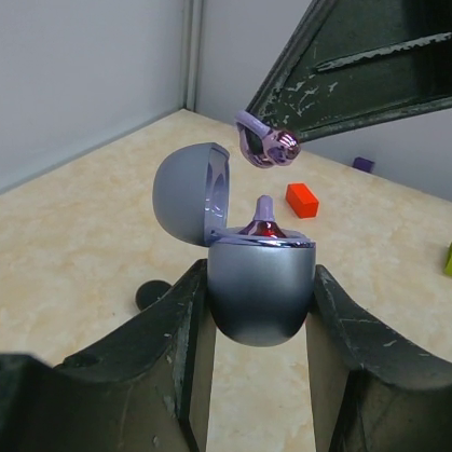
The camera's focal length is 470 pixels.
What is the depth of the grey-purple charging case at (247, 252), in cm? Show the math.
Actual size ≈ 5.3 cm
Endpoints: (187, 147), (294, 334)
Size in pixels = √((294 - 187)² + (334 - 147)²) = 215 px
Distance from the camera = focal length × actual size / size in pixels = 470 × 5.3 / 215 = 11.6 cm
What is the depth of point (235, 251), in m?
0.108
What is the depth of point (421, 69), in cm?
16.9
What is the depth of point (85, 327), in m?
0.428
